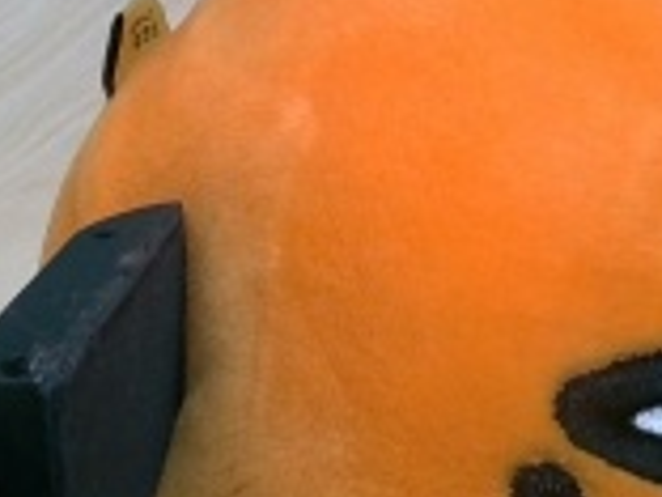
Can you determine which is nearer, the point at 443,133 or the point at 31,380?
the point at 31,380

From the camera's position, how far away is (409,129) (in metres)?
0.088

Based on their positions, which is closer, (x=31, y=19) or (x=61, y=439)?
(x=61, y=439)

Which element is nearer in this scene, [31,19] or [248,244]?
[248,244]

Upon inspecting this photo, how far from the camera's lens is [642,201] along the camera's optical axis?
3.38 inches

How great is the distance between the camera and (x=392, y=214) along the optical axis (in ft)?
0.280

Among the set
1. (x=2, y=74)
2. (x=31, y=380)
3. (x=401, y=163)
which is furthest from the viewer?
(x=2, y=74)

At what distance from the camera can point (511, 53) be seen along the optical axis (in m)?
0.091

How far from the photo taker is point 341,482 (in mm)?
81

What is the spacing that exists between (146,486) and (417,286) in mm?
29

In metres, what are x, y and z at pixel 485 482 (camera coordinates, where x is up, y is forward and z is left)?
(-0.020, 0.079, -0.013)

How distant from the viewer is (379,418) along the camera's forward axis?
8.2 cm

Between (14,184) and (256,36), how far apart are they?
0.145m

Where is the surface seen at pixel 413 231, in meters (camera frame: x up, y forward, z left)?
(0.002, 0.084, -0.008)

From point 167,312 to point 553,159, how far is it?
0.127 ft

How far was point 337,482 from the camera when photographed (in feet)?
0.267

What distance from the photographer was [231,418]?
0.086 m

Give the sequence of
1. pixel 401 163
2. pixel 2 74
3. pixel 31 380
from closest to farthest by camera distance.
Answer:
pixel 31 380, pixel 401 163, pixel 2 74

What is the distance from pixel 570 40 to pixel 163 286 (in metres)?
0.047

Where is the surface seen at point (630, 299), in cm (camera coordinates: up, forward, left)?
(-0.5, 8.3, -2.7)

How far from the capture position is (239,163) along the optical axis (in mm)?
92

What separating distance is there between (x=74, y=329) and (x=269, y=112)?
0.105 ft
